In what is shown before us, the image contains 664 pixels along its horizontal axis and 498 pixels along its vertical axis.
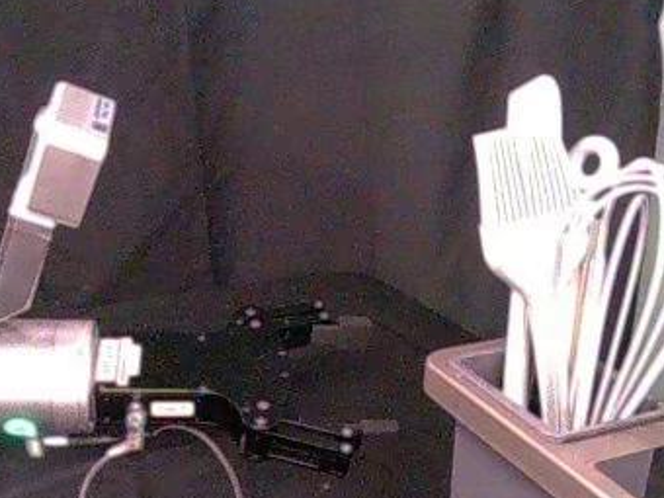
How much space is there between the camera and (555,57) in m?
0.861

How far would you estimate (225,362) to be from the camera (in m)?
0.382

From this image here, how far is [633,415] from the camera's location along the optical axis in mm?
253

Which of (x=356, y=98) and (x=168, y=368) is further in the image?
(x=356, y=98)

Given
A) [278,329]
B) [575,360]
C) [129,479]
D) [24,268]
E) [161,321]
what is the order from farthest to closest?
1. [161,321]
2. [129,479]
3. [278,329]
4. [24,268]
5. [575,360]

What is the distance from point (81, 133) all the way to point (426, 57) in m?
0.612

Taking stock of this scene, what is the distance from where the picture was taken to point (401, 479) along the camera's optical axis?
19.35 inches

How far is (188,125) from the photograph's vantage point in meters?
0.771

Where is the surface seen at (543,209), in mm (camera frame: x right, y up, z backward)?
(70, 12, -264)

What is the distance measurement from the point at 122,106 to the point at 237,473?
0.417m

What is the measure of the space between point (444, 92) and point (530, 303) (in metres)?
0.621

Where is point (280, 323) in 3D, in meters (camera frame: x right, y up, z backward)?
(-0.029, -0.041, -0.420)

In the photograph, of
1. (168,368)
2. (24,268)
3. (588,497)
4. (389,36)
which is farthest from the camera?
(389,36)

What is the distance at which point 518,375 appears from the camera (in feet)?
0.943

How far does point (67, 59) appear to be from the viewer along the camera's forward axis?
2.350 ft

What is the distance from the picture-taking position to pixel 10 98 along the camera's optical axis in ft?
2.325

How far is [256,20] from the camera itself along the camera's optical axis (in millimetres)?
768

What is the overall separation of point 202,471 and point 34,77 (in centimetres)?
43.5

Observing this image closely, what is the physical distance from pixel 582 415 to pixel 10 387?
0.806 feet

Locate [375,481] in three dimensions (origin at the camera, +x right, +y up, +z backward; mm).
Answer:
(28, -149, -486)

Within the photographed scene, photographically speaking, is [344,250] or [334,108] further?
[344,250]

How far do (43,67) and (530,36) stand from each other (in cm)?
50.0

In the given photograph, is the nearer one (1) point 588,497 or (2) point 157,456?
(1) point 588,497
